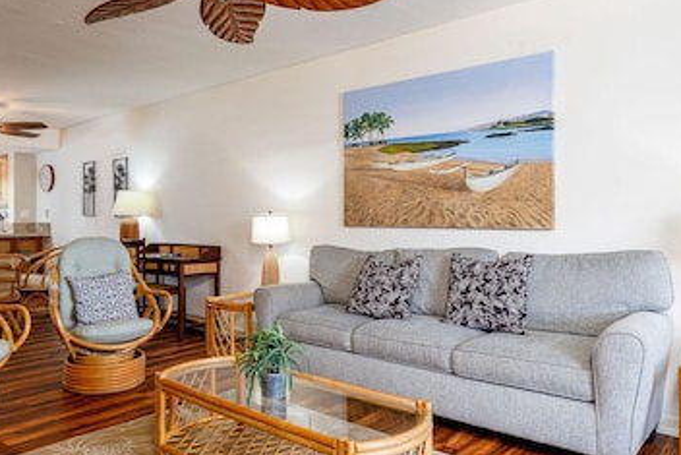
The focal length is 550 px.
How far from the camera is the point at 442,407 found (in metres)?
3.07

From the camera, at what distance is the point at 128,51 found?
4312mm

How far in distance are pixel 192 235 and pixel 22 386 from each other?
2616 mm

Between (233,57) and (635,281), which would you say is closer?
(635,281)

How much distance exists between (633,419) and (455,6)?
2568mm

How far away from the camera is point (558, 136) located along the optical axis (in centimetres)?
365

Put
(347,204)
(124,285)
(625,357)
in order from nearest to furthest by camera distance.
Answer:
(625,357) < (124,285) < (347,204)

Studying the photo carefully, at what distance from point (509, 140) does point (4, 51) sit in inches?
151

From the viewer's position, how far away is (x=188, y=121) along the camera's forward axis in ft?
19.1

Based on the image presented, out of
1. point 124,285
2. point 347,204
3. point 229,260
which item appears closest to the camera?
point 124,285

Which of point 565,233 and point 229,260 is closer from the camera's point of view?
point 565,233

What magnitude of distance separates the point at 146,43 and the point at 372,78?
5.82 feet

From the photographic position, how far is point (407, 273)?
12.3ft

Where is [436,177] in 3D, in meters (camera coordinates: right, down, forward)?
(0.64, -0.35, 4.08)

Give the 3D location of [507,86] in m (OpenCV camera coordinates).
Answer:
(1.04, -0.90, 3.79)

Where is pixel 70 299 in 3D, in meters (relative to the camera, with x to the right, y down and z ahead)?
(-1.87, 0.49, 3.56)

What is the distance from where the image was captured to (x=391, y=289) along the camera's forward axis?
3689mm

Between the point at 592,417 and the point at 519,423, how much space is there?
33 cm

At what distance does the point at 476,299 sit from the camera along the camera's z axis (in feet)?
11.2

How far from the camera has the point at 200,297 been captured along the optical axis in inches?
225

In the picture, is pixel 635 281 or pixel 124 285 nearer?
pixel 635 281

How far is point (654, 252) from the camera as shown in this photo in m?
3.24

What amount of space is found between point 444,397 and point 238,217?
2979 millimetres
